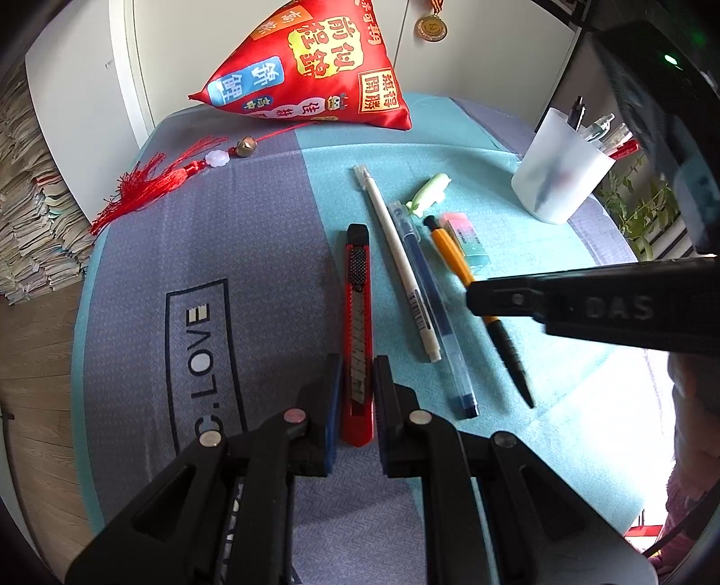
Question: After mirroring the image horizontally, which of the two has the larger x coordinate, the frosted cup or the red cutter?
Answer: the red cutter

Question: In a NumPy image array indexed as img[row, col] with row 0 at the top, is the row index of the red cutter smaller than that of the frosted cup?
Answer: no

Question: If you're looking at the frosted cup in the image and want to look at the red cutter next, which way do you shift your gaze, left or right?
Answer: left

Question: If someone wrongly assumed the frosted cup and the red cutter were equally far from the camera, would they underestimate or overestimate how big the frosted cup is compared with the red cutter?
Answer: underestimate

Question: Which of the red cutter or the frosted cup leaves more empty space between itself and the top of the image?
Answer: the red cutter

